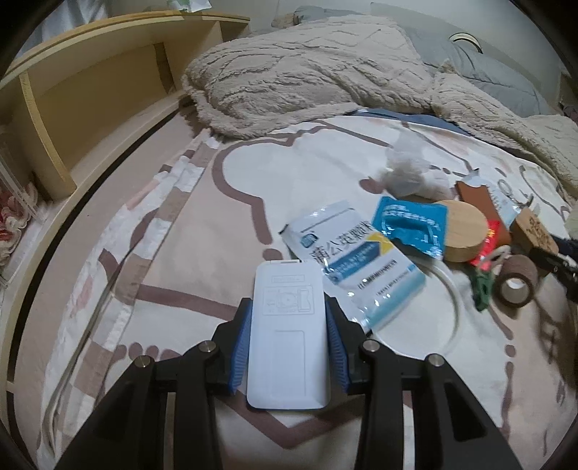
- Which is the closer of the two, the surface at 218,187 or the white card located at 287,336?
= white card located at 287,336
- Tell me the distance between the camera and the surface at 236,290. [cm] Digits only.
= 13.2
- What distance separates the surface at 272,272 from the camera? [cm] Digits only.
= 12.7
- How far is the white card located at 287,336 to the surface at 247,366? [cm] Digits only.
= 2.5
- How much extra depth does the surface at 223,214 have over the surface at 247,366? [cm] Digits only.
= 7.9
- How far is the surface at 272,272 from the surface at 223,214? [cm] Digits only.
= 7.6
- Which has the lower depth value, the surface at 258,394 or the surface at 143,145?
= surface at 258,394
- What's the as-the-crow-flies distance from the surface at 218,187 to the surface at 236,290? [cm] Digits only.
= 10.7
